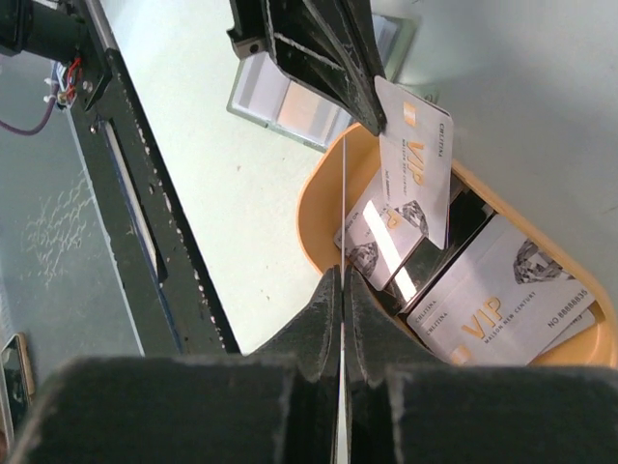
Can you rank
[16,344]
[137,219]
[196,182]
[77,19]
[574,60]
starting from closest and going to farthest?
[574,60] < [196,182] < [137,219] < [77,19] < [16,344]

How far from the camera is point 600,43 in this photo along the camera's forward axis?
0.657 feet

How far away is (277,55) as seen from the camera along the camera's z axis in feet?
0.79

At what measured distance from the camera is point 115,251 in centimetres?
50.5

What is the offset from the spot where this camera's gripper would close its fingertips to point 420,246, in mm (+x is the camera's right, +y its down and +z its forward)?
(55, -8, 96)

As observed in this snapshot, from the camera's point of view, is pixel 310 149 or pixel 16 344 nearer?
pixel 310 149

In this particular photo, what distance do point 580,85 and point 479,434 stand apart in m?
0.24

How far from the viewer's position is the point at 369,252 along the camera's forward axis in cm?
27.0

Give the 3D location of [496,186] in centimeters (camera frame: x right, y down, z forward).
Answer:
(10.9, -2.7, 23.2)

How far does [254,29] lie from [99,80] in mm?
384

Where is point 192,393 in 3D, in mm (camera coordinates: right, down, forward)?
(-9, 12, 33)

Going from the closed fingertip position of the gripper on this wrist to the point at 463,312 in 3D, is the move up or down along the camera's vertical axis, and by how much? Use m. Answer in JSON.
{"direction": "down", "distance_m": 0.028}

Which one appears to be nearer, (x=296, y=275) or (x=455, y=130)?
(x=455, y=130)

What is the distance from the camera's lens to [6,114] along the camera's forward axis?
795 millimetres

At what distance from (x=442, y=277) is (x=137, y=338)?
1.184 ft

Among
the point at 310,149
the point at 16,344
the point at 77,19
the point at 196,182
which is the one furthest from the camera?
the point at 16,344

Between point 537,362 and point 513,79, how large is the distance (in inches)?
6.15

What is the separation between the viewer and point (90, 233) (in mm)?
552

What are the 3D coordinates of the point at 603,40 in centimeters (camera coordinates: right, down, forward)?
(15.2, -9.9, 19.9)

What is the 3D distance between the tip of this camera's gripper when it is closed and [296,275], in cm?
18.2

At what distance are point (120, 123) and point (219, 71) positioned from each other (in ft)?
0.60

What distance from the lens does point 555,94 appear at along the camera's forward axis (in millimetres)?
213

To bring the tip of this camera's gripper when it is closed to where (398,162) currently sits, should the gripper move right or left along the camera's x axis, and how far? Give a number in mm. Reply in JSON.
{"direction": "right", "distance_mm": 35}

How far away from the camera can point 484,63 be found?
0.785 feet

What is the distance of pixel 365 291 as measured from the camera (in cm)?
12.1

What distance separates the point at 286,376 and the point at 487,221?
8.36 inches

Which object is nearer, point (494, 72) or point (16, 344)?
point (494, 72)
